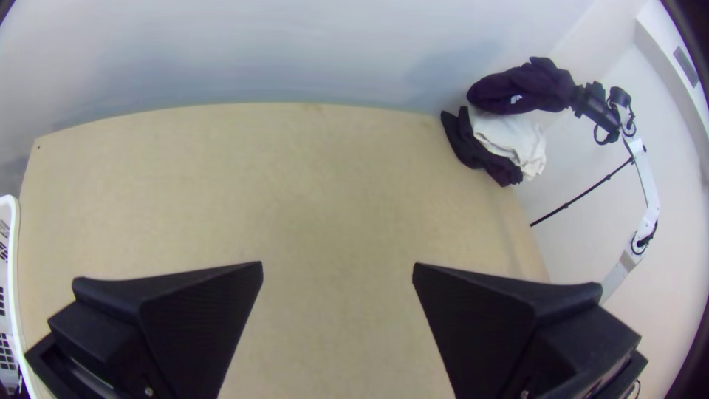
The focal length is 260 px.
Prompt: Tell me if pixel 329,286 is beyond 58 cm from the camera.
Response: nope

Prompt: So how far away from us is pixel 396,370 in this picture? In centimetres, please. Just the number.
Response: 30.0

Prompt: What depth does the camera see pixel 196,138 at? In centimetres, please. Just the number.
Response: 34.6

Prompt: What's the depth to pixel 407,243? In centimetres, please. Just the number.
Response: 40.9

